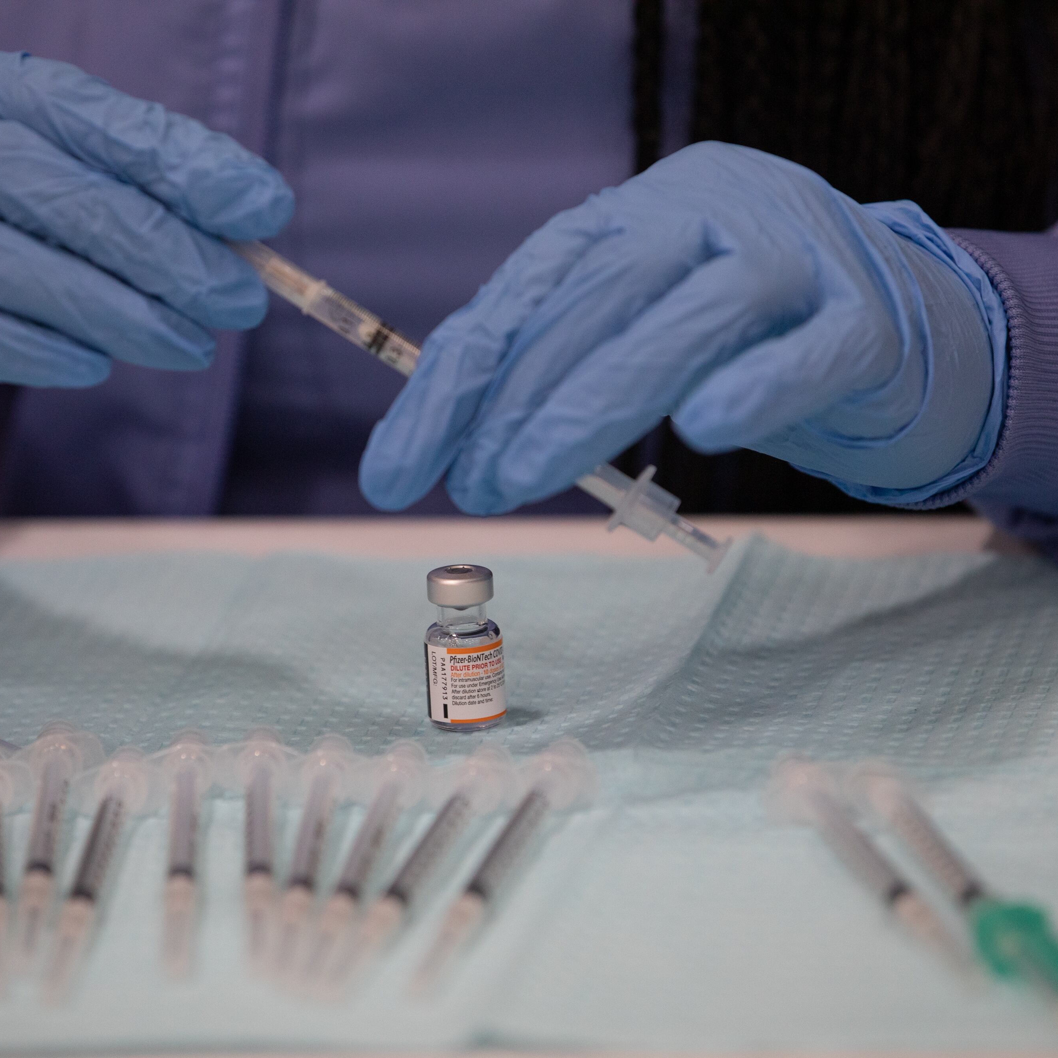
The span of the syringe @ 401,356 along its longest direction is 12.8 cm.
Along its longest axis, the vaccine vial @ 463,652 measures 3.6 cm.
Width-wise, the syringe barrel @ 918,833 comes in at 0.7 cm.
From the look of it, the syringe barrel @ 918,833 is 34.7 cm from the camera.
